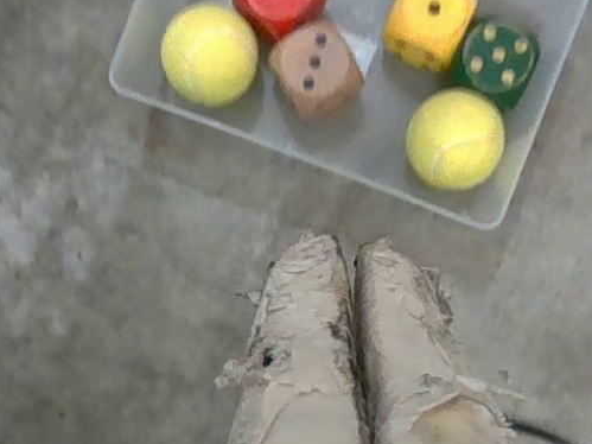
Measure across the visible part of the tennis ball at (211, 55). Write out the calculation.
Real size ≈ 6.3 cm
Endpoints: (161, 55), (258, 55)
Size in the image = 258 − 161 = 97 px
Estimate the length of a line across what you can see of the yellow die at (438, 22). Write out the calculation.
Real size ≈ 4.9 cm
Endpoints: (395, 1), (463, 34)
Size in the image = √((463 − 395)² + (34 − 1)²) = 76 px
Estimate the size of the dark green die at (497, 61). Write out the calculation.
Real size ≈ 4.9 cm
Endpoints: (462, 44), (530, 78)
Size in the image = √((530 − 462)² + (78 − 44)²) = 76 px
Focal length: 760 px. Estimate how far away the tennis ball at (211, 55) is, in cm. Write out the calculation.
Depth = focal length × real size ÷ size in the image = 760 × 6.3 ÷ 97 = 49.4 cm
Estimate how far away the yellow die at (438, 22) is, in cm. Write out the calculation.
Depth = focal length × real size ÷ size in the image = 760 × 4.9 ÷ 76 = 49.0 cm
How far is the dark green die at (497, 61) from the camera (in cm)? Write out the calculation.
Depth = focal length × real size ÷ size in the image = 760 × 4.9 ÷ 76 = 49.0 cm
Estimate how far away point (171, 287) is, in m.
0.555
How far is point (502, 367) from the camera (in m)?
0.544
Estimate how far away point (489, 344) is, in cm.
54.4
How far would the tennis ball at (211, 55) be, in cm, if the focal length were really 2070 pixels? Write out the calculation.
Depth = focal length × real size ÷ size in the image = 2070 × 6.3 ÷ 97 = 134.4 cm
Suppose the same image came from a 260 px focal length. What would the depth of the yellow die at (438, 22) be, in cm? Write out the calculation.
Depth = focal length × real size ÷ size in the image = 260 × 4.9 ÷ 76 = 16.8 cm
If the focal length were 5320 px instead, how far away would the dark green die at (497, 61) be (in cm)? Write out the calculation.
Depth = focal length × real size ÷ size in the image = 5320 × 4.9 ÷ 76 = 343.0 cm
